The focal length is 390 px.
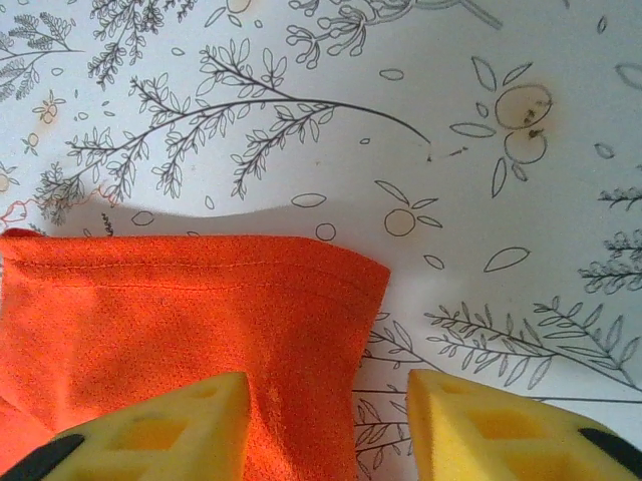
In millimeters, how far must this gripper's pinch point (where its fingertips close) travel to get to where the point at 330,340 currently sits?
17

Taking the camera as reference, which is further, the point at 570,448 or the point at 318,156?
the point at 318,156

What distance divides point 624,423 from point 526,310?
0.112 ft

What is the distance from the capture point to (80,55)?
152 millimetres

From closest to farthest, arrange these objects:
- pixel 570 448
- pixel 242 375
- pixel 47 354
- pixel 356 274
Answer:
pixel 570 448 < pixel 242 375 < pixel 356 274 < pixel 47 354

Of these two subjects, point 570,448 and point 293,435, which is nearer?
point 570,448

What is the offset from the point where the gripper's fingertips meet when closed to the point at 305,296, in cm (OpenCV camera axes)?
(-0.6, -2.0, 1.7)

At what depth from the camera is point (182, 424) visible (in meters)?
0.07

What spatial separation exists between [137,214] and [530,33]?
13.7 centimetres

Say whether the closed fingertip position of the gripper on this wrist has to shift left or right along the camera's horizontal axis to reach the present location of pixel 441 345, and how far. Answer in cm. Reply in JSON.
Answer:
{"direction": "right", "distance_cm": 3.2}

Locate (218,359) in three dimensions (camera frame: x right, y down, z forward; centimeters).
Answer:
(-3.1, 3.5, 11.6)

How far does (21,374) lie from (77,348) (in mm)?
27

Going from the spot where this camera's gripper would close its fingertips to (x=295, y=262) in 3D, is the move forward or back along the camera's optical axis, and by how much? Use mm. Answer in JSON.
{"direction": "forward", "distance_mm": 19}

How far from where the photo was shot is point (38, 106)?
0.16 m

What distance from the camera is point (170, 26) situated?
0.446 feet

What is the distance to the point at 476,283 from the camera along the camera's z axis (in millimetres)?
105

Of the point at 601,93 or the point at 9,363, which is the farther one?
the point at 9,363

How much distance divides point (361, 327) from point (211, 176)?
7.1 centimetres

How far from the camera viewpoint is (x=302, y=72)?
0.12 metres

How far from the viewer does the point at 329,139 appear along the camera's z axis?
0.385ft

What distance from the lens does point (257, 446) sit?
106 millimetres

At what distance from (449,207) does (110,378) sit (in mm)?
119

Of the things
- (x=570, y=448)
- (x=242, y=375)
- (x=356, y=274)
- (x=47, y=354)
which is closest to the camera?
(x=570, y=448)

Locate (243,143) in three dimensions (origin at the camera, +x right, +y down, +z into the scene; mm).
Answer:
(-26, -32, 128)

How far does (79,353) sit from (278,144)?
98 millimetres

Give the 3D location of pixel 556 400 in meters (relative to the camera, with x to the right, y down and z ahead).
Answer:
(0.060, 0.041, 0.099)

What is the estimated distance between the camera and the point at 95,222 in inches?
6.05
